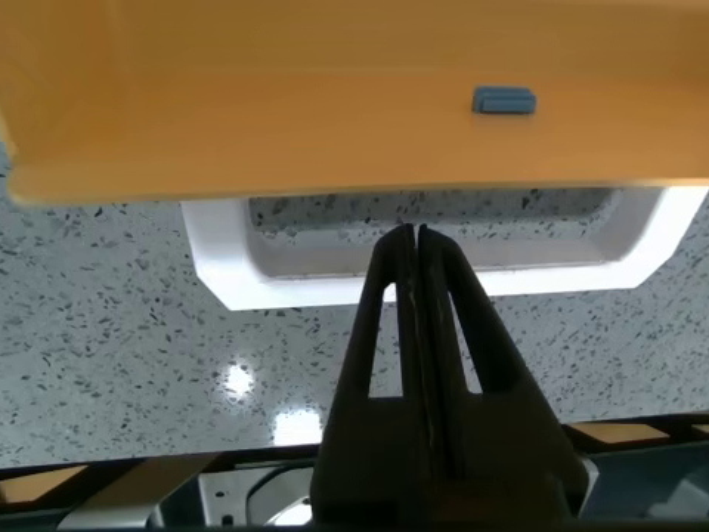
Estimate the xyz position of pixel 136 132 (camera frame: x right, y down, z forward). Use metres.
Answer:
(-0.044, -0.027, 0.098)

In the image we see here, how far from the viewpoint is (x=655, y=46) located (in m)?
0.138

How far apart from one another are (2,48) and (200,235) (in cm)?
5.6

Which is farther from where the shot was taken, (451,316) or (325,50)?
(325,50)

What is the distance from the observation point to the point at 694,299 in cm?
21.2

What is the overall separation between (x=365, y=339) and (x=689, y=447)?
0.385 metres

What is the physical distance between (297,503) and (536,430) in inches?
11.61

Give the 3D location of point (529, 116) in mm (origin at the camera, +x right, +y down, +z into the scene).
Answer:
(42, -36, 112)

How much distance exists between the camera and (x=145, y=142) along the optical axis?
0.095 metres

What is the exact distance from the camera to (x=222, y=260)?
0.421 ft

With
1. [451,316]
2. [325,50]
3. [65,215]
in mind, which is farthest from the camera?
[65,215]

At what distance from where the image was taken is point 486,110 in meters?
0.110

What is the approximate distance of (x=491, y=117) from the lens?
0.110m

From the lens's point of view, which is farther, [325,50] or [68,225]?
[68,225]

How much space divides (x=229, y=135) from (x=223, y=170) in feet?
0.052

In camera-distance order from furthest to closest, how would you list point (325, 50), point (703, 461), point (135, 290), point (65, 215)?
point (703, 461)
point (135, 290)
point (65, 215)
point (325, 50)

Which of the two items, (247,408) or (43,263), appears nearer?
(43,263)

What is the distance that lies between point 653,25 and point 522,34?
4.1 cm

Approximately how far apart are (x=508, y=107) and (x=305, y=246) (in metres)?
0.084

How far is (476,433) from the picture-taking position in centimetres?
7.4

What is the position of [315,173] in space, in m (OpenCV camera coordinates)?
(-0.007, -0.017, 0.086)

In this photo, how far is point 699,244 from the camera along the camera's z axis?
0.629 feet

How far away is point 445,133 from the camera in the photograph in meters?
0.102
